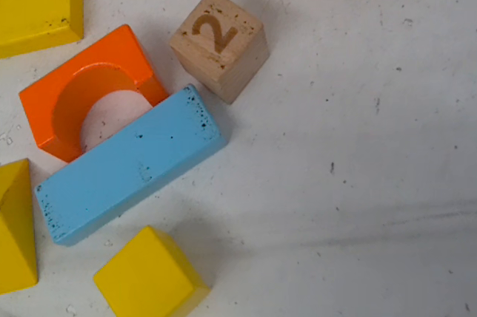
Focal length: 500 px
Question: Tell me the width of the blue bar at (174, 137) in the real world.
Answer: 0.030 m

Question: depth from camera for the yellow cube at (149, 282)
Answer: 0.188 m

Question: Please tell me the depth of the blue bar at (174, 137) as seen from the camera.
Answer: 0.218 m

Question: Give the true size of the blue bar at (174, 137) along its longest axis.
Answer: 0.086 m

